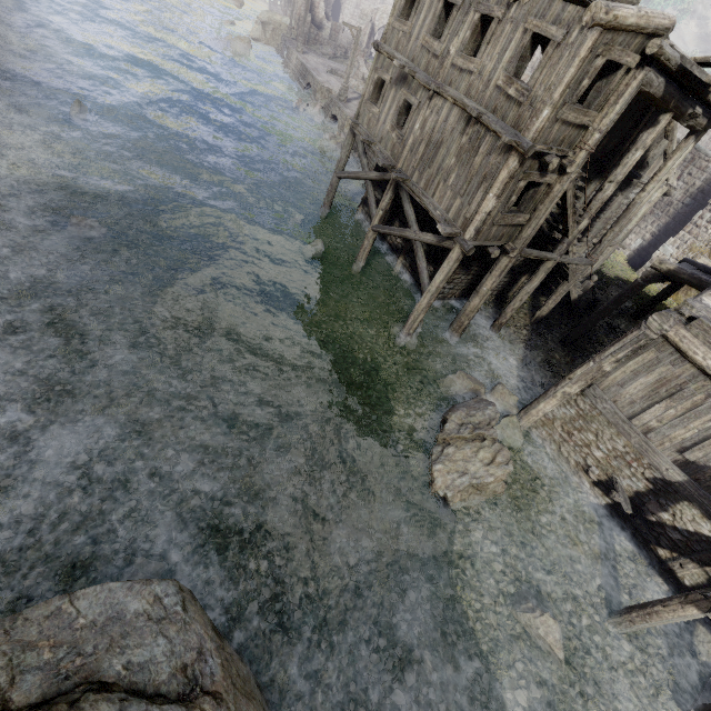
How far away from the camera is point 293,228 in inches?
688

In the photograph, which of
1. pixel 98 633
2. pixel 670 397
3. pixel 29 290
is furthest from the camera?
pixel 29 290

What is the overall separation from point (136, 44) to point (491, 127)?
34307 millimetres

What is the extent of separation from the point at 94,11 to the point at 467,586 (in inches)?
1912

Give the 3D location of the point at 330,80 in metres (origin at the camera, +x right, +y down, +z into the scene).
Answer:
(-2.37, -26.03, 33.66)

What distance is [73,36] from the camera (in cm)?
2494

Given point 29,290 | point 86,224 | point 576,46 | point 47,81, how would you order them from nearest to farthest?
point 576,46 → point 29,290 → point 86,224 → point 47,81

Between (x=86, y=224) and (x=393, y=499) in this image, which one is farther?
(x=86, y=224)

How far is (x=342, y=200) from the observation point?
69.5ft

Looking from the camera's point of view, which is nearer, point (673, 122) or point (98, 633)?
point (98, 633)

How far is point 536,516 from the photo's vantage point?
399 inches

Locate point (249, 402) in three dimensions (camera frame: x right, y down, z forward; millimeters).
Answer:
(-2987, 1329, 10008)

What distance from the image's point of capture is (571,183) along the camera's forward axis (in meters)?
10.8

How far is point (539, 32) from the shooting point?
853 centimetres

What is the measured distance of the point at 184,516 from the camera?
24.8 ft

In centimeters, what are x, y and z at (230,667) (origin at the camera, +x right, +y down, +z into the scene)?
(-193, 482, 550)

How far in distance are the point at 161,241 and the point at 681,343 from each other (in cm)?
1660

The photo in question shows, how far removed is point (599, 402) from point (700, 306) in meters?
3.33

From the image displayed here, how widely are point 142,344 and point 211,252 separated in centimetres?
554

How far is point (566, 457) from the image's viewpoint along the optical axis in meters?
11.3

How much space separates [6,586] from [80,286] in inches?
317

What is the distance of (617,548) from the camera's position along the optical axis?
32.9ft

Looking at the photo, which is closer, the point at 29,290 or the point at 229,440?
the point at 229,440
